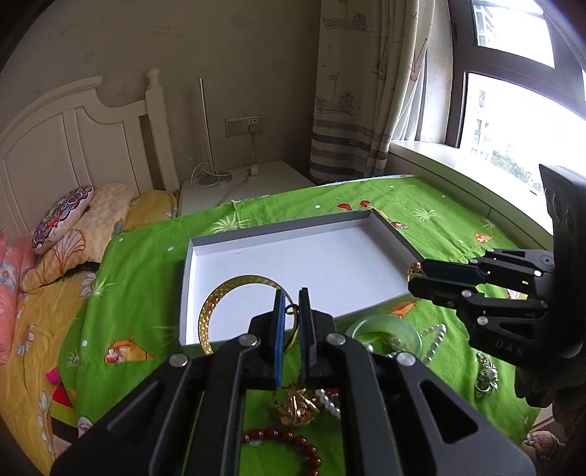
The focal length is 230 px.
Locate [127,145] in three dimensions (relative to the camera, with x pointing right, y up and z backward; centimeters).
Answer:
(-72.3, 41.7, -73.0)

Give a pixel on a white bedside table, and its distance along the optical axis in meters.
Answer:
(271,179), 0.903 meters

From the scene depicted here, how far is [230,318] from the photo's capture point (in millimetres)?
229

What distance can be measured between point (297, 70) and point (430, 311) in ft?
3.664

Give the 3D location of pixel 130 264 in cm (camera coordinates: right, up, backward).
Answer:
(-26.2, -3.8, -29.7)

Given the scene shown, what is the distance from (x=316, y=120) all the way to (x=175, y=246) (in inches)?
29.87

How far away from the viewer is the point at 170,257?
1.021ft

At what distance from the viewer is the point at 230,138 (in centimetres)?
95.6

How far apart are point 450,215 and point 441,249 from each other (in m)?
0.150

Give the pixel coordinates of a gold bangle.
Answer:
[220, 297]

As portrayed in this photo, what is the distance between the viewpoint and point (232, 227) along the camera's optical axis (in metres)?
0.370

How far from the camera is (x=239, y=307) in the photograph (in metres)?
0.241

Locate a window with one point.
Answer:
(513, 92)

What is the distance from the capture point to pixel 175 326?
218 millimetres

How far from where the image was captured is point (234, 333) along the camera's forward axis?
0.215 m

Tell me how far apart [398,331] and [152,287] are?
12.03 inches

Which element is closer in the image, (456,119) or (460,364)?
(460,364)

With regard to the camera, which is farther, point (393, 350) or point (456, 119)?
point (456, 119)

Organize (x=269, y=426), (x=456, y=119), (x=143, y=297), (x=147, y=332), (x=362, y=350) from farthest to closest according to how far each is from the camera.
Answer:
(x=456, y=119), (x=143, y=297), (x=147, y=332), (x=269, y=426), (x=362, y=350)

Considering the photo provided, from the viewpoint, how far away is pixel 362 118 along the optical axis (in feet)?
2.444

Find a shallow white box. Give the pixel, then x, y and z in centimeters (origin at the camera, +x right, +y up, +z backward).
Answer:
(388,225), at (14.6, 2.3, -31.8)
